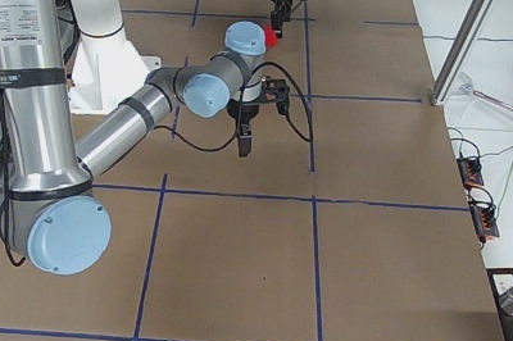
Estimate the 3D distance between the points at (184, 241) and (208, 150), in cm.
30.3
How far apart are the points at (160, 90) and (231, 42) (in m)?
0.16
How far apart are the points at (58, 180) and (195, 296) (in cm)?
52.3
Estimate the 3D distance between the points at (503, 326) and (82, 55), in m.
1.30
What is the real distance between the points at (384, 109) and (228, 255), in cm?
69.3
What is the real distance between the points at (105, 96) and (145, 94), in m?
0.53
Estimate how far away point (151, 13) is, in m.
1.71
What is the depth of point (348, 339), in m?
1.03
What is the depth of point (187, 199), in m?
1.24
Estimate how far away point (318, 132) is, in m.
1.38
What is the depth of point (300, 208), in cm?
122.3
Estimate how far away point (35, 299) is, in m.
1.08
